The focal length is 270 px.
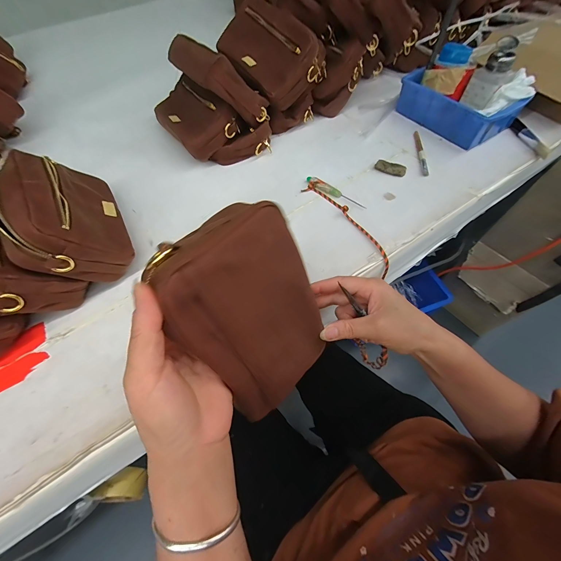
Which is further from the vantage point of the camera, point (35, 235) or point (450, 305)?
point (450, 305)

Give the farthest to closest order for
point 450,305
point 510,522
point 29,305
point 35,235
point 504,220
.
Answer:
point 450,305 > point 504,220 > point 29,305 > point 35,235 > point 510,522

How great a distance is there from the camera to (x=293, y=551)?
1.100 feet

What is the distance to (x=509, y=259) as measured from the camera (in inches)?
33.10

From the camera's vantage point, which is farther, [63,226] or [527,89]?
[527,89]

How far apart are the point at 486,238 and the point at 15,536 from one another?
115.1cm

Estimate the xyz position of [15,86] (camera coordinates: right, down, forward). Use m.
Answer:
(-0.657, -0.482, 0.677)

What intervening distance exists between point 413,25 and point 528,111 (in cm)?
30.2

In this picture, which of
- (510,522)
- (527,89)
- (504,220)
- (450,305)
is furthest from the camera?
(450,305)

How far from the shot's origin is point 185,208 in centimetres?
47.3

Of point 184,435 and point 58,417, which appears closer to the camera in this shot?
point 184,435

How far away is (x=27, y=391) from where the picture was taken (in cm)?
31.6

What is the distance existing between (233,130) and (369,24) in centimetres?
31.7

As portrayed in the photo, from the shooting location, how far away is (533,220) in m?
0.72

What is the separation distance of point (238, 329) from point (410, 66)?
819 mm

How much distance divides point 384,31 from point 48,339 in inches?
29.43

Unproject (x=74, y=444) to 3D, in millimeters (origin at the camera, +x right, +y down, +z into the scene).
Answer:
(-210, 168, 278)

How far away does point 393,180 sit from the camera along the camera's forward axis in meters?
0.47

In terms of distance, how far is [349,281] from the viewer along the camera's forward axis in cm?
29.5

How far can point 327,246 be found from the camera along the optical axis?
41.1 cm

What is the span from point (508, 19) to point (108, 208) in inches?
40.33

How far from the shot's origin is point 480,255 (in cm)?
89.2

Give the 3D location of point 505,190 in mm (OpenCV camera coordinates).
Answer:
(398, -160, 483)
